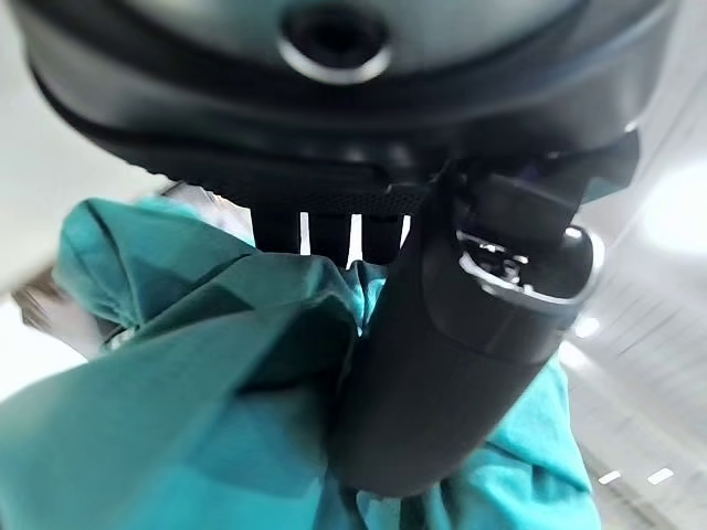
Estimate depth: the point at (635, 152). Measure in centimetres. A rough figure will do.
7
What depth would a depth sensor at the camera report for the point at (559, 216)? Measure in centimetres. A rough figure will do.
6
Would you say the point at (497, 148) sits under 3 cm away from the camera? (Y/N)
N.
